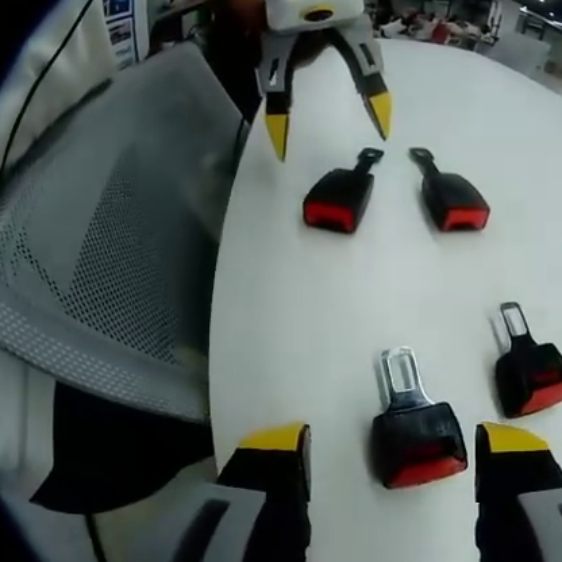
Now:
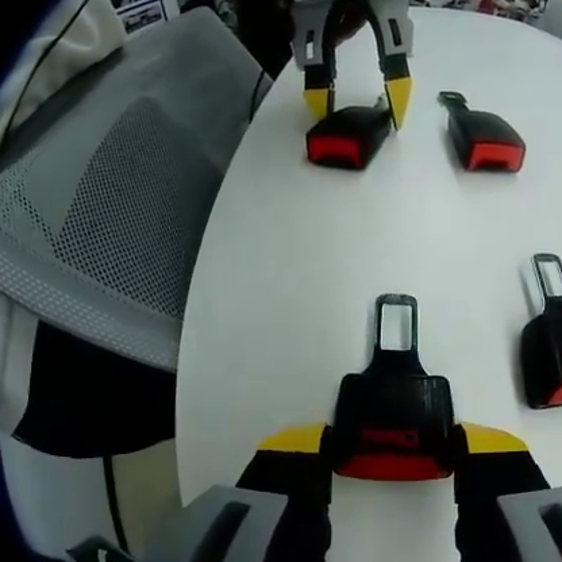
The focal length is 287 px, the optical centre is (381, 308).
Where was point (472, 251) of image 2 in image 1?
[450, 304]
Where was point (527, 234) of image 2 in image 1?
[493, 283]
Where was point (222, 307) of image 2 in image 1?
[244, 362]
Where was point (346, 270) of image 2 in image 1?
[352, 327]
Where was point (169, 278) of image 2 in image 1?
[182, 334]
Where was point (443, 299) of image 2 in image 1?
[432, 345]
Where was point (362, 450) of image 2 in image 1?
[394, 466]
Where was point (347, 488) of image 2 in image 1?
[378, 500]
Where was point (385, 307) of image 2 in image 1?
[390, 359]
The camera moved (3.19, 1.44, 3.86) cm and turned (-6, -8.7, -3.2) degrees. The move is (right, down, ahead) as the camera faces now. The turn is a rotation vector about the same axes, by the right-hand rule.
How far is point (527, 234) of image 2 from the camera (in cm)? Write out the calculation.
Match in image 1: (493, 283)
Lens distortion: too large to triangulate
Depth by eye ≈ 18.6 cm
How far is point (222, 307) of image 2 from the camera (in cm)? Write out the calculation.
Match in image 1: (244, 362)
Lens distortion: too large to triangulate
Depth by eye ≈ 16.3 cm
